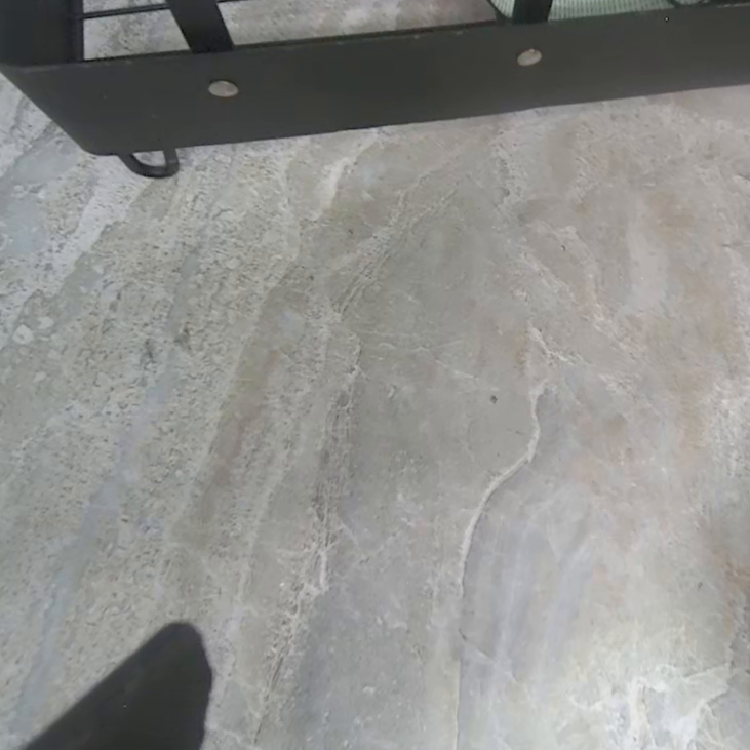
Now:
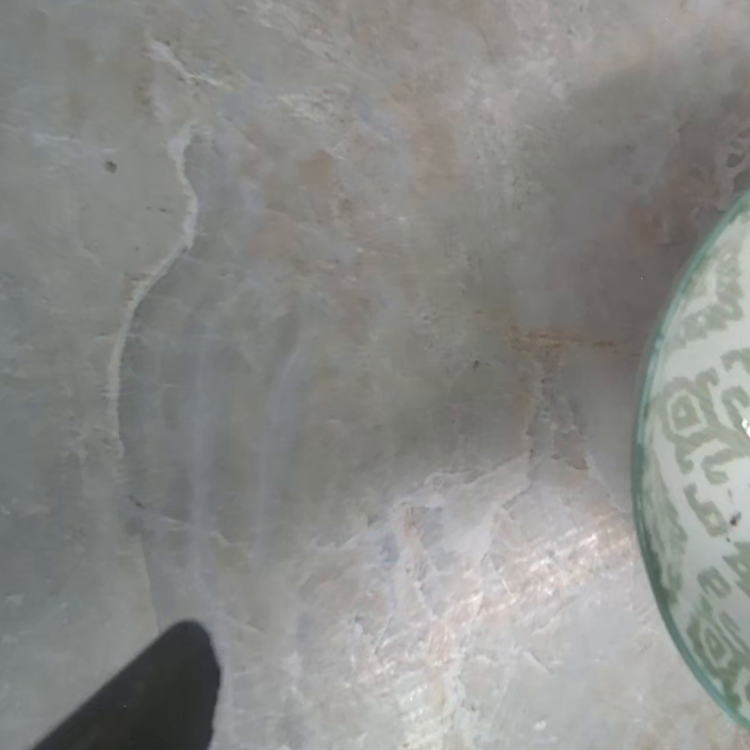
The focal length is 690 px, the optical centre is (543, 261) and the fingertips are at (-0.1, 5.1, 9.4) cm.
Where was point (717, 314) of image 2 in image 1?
out of view
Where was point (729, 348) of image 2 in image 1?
out of view
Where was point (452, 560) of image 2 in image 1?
[667, 739]
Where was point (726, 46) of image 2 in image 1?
out of view
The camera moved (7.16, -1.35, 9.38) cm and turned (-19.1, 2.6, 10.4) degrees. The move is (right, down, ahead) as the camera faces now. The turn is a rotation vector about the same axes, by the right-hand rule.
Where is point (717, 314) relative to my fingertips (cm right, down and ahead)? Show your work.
Same point in image 1: out of view, so can't triangulate
Depth ≈ 16.9 cm
Right of the camera = (x − centre x) × depth ÷ focal length = (717 − 543) × 16.9 ÷ 690 = 4.3 cm
Down from the camera = (y − centre y) × depth ÷ focal length = (314 − 261) × 16.9 ÷ 690 = 1.3 cm
Offset = (right, down, depth) − fingertips = (4.3, 1.3, 16.9) − (-0.1, 5.1, 9.4) = (4.4, -3.8, 7.5) cm
Would closing now pinch that exact spot? no
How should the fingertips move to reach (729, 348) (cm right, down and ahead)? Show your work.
Same point in image 1: out of view, so can't triangulate
Depth ≈ 17.2 cm
Right of the camera ≈ 4.7 cm
Down from the camera ≈ 2.0 cm
Offset = (right, down, depth) − fingertips = (4.7, 2.0, 17.2) − (-0.1, 5.1, 9.4) = (4.8, -3.1, 7.8) cm
Would closing now pinch that exact spot? no
